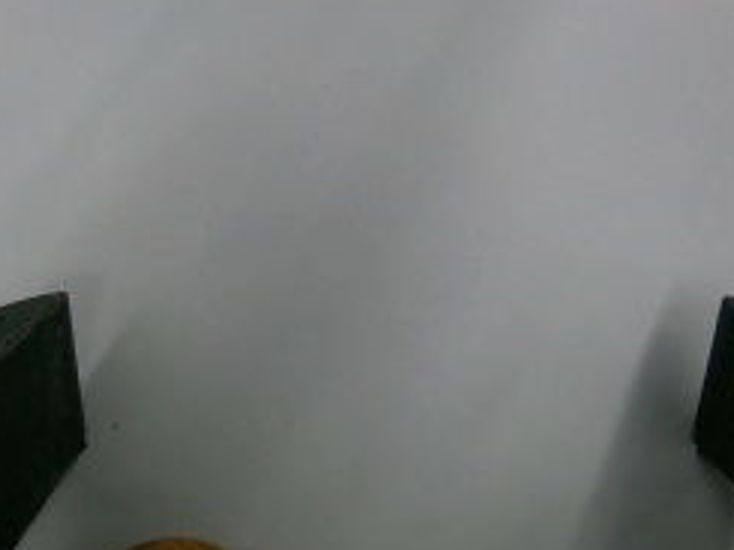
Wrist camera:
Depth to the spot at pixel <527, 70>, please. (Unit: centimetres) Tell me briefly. The depth of the spot at pixel <527, 70> is 11.6 centimeters.
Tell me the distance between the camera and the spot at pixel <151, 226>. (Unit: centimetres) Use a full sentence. From where the picture was taken, the spot at pixel <151, 226> is about 10.4 centimeters away.
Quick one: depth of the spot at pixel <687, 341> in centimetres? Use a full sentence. The camera's distance to the spot at pixel <687, 341> comes out to 10.3 centimeters.
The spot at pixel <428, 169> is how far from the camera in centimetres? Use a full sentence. The spot at pixel <428, 169> appears at a camera distance of 11.0 centimeters.
